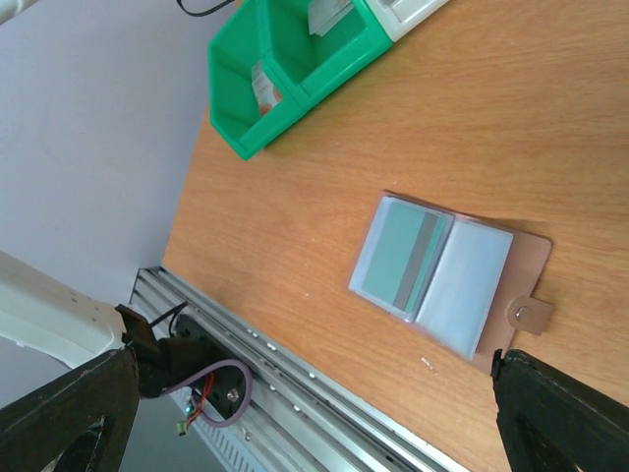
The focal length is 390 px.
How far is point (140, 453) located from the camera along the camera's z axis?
61.6 centimetres

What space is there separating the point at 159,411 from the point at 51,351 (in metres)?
0.276

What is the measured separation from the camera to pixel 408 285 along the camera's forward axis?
1.067 feet

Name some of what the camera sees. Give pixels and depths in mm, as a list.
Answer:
- greenish card [398, 258]: 336 mm

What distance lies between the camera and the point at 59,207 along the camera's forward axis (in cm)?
64.6

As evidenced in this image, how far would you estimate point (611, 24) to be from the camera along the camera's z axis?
0.869 ft

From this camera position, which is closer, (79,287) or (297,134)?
(297,134)

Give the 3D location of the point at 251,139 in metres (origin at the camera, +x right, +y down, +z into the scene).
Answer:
(-0.077, -0.119, 0.490)

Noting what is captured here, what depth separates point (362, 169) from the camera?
0.401 meters

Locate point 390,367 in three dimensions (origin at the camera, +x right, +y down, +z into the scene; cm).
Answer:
(6.9, 11.7, 33.5)

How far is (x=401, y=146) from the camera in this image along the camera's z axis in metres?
0.372

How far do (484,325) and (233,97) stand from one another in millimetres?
430

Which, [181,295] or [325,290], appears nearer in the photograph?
[325,290]

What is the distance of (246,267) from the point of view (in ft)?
1.689

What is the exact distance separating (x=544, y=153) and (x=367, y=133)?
0.176 m

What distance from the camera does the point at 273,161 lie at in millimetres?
516

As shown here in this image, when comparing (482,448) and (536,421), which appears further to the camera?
(482,448)

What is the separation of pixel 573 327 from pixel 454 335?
0.246ft
